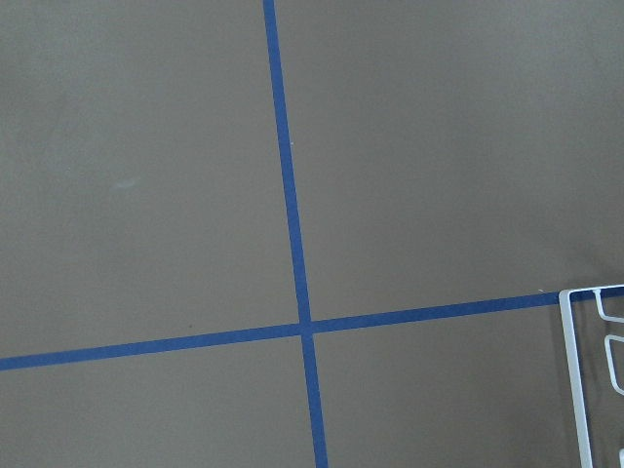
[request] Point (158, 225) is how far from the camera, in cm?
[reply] 40.4 centimetres
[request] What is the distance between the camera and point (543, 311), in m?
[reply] 0.382 metres
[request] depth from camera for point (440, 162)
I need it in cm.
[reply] 39.8 centimetres
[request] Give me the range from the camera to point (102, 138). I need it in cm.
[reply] 41.5 centimetres
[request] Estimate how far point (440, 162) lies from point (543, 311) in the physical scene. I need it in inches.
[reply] 6.1 inches
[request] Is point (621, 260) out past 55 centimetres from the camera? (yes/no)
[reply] No
